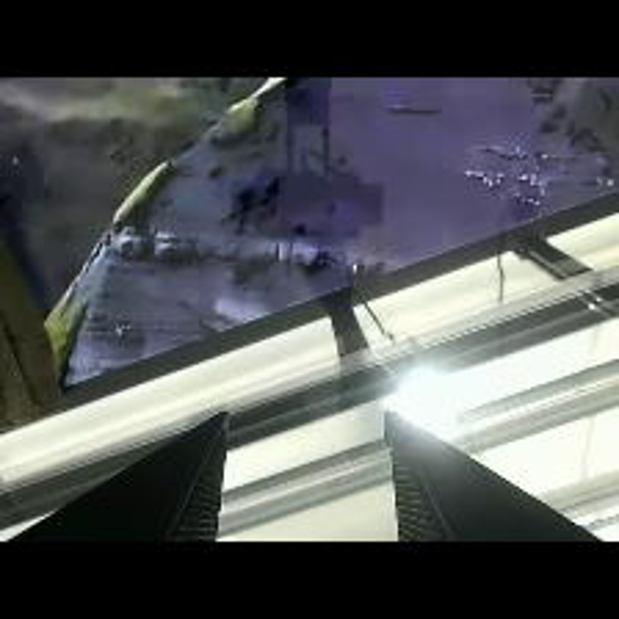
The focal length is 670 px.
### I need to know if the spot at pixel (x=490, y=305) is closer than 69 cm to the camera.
yep

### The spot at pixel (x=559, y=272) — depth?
36.6 cm

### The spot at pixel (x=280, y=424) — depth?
40.0 cm

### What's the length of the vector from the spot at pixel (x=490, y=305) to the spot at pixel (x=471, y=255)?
3.2 cm

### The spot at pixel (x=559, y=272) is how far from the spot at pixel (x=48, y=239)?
28.0 cm

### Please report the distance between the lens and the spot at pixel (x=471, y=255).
36.5 cm

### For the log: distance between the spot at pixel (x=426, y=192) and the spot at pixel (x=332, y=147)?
5.5 cm

